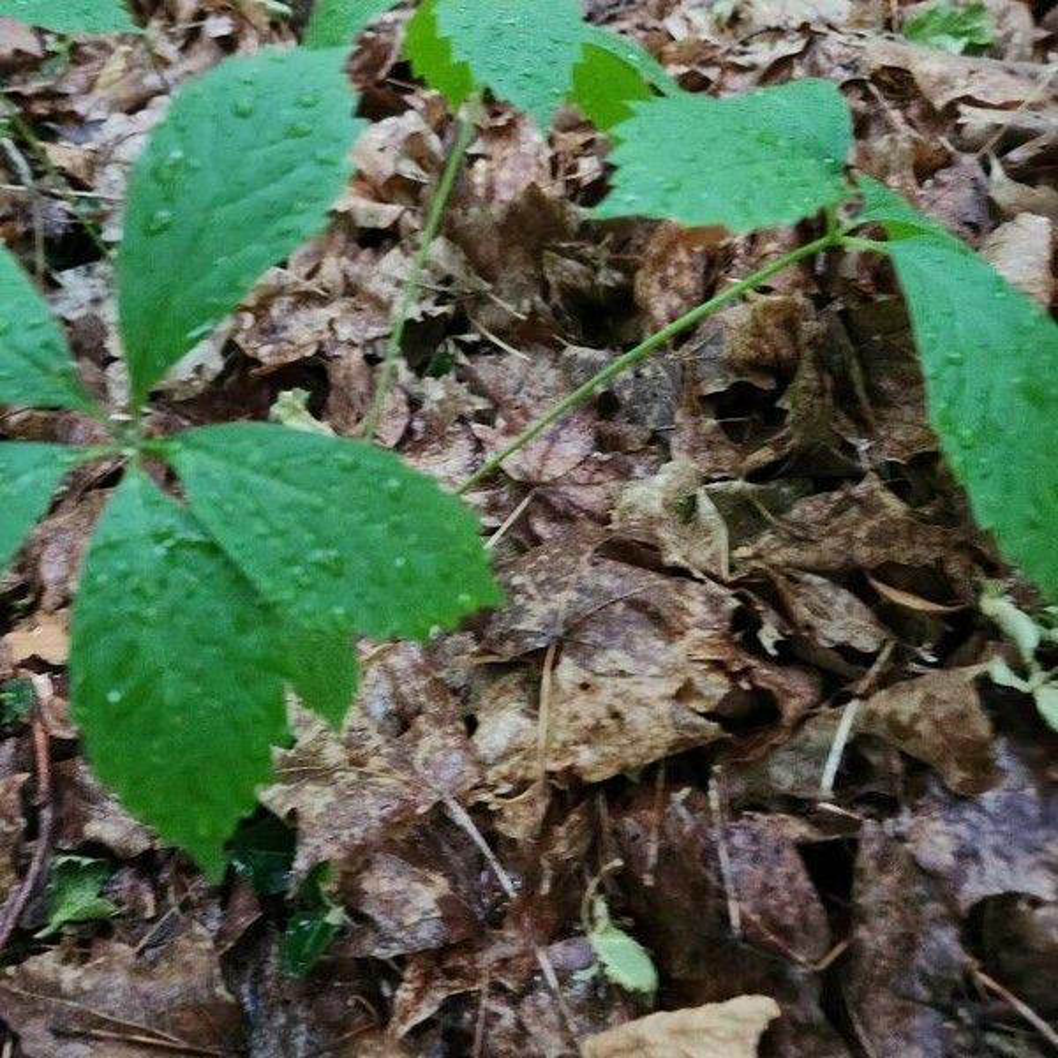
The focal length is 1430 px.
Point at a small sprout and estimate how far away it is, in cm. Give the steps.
Location: (619, 953)
Opposite edges: (591, 901), (649, 997)
Size in the image = √((649 − 591)² + (997 − 901)²) = 112 px
Physical size ≈ 2.2 cm
Depth = focal length × physical size / size in the image = 1430 × 2.2 / 112 = 28.1 cm
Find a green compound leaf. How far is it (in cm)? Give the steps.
Location: (173, 672)
Opposite edges: (134, 471), (212, 877)
Size in the image = √((212 − 134)² + (877 − 471)²) = 413 px
Physical size ≈ 6.7 cm
Depth = focal length × physical size / size in the image = 1430 × 6.7 / 413 = 23.2 cm
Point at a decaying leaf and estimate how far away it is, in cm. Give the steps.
Location: (619, 670)
Opposite edges: (482, 692), (806, 674)
Size in the image = √((806 − 482)² + (692 − 674)²) = 324 px
Physical size ≈ 7.1 cm
Depth = focal length × physical size / size in the image = 1430 × 7.1 / 324 = 31.3 cm
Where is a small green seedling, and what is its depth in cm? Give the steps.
Location: (311, 926)
Opposite edges: (295, 977), (327, 864)
Size in the image = √((327 − 295)² + (977 − 864)²) = 117 px
Physical size ≈ 2.4 cm
Depth = focal length × physical size / size in the image = 1430 × 2.4 / 117 = 29.3 cm
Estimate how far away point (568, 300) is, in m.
0.404
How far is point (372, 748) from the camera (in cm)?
31.6
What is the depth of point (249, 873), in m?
0.302
